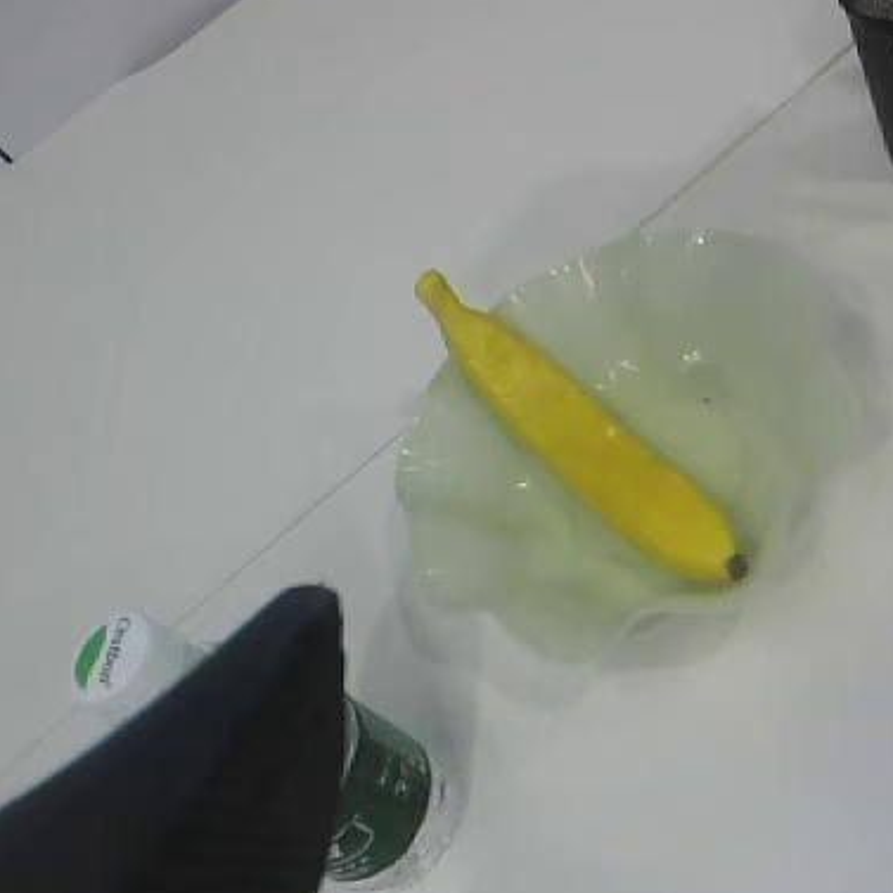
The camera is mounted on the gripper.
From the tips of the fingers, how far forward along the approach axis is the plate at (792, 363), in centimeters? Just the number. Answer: 39.4
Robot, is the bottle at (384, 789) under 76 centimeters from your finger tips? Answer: Yes.
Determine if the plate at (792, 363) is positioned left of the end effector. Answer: No.
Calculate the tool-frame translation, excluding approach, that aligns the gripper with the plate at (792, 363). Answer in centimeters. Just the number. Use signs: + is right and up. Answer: [8.1, -11.9]
